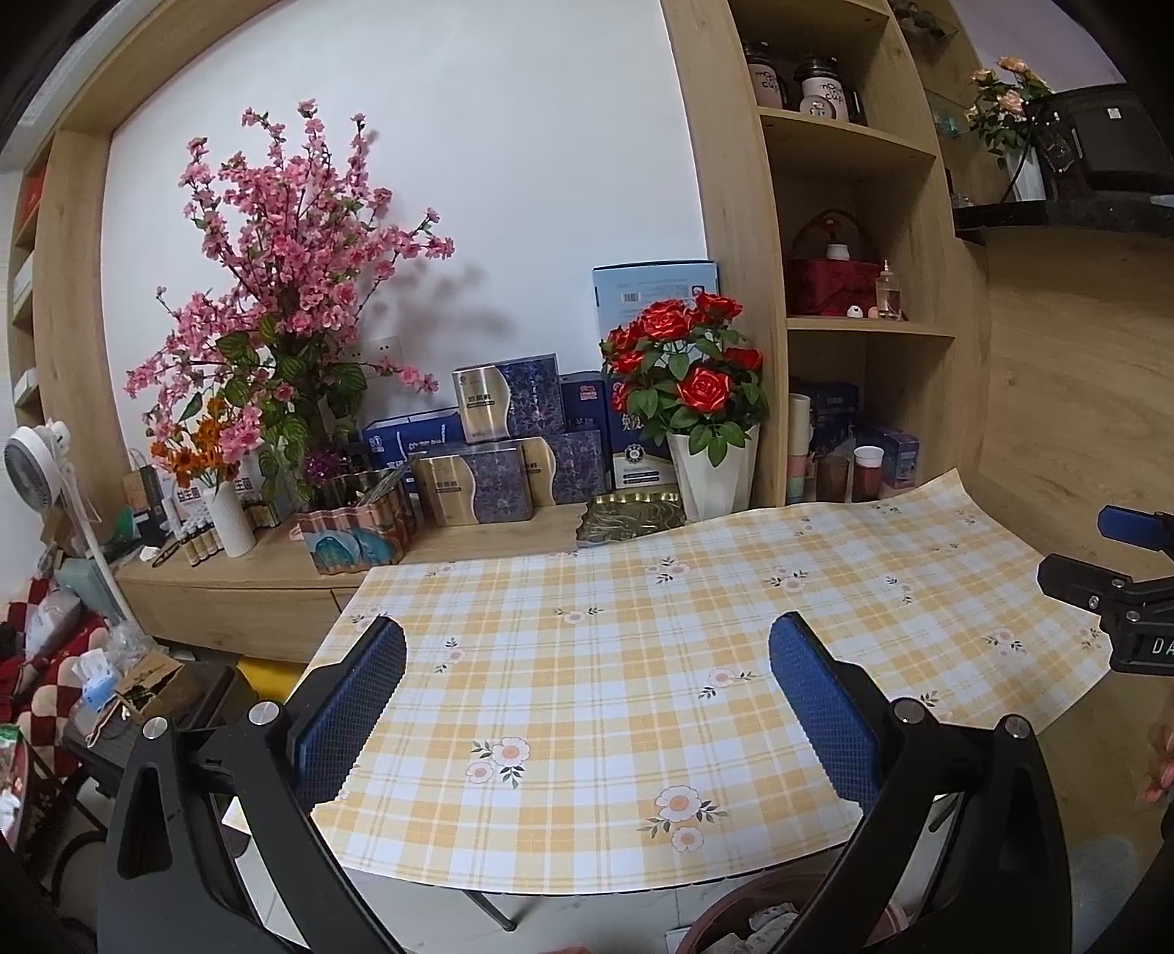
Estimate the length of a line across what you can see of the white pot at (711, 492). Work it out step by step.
Real size ≈ 14.3 cm
Opposite edges: (677, 478), (754, 470)
Apparent size = √((754 - 677)² + (478 - 470)²) = 77 px
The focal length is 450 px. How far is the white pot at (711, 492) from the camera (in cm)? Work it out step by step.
Depth = focal length × real size / apparent size = 450 × 14.3 / 77 = 83.6 cm
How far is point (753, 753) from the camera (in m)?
0.354
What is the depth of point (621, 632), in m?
0.555
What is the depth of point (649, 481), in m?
1.038
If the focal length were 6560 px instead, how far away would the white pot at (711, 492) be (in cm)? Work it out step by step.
Depth = focal length × real size / apparent size = 6560 × 14.3 / 77 = 1218.3 cm
